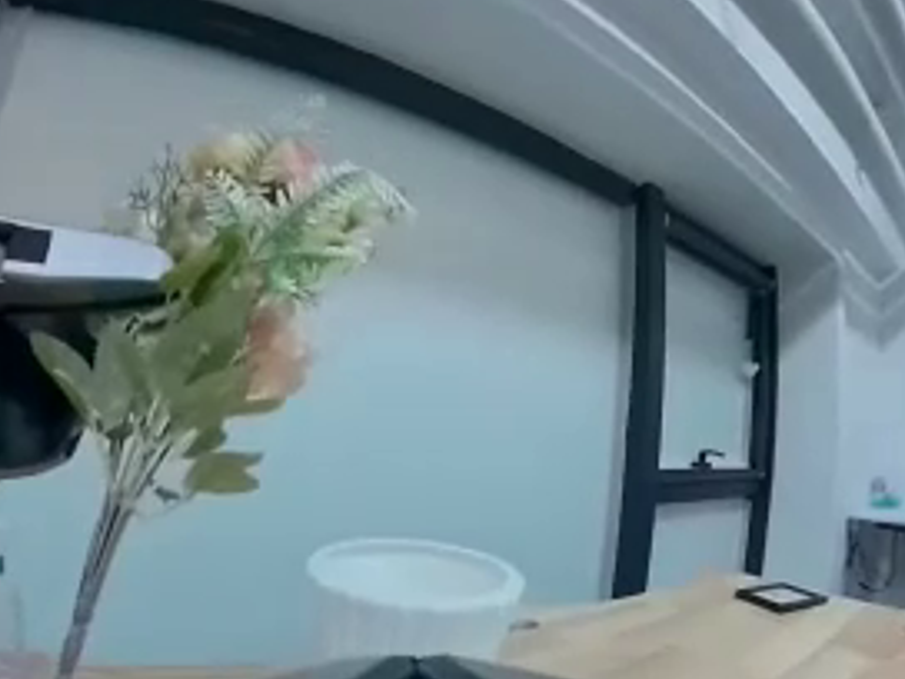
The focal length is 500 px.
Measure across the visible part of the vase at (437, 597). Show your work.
True span: about 6.7 cm
Edge pixels: (314, 597), (520, 597)
Span in the image = 520 - 314 = 206 px
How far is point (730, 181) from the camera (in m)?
1.24
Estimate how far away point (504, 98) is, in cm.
104.6
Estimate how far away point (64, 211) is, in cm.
72.0
